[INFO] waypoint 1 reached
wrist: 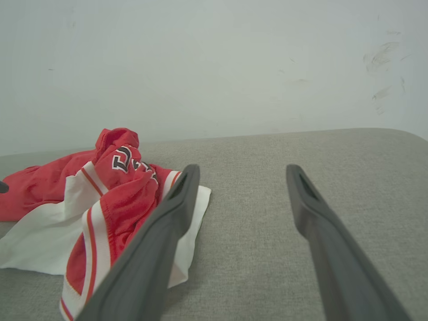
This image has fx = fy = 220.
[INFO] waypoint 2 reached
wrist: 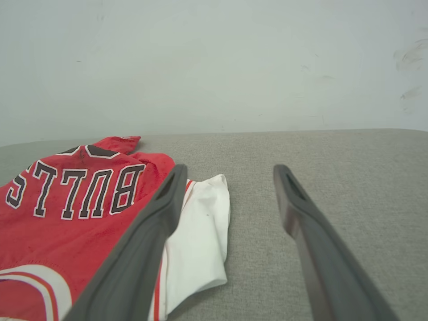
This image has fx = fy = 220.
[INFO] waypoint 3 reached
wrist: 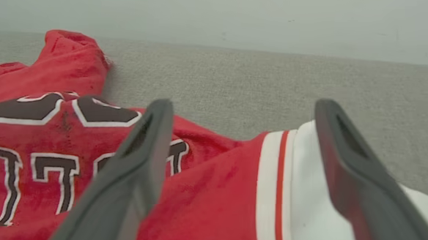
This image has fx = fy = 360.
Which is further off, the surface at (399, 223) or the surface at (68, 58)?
surface at (68, 58)
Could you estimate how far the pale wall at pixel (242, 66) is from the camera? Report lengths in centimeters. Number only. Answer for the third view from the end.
53.8
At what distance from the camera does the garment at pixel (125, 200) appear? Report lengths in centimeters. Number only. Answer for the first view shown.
21.4
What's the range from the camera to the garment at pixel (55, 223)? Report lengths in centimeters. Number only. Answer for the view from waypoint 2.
26.2
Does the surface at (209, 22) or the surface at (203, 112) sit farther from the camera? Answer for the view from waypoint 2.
surface at (203, 112)
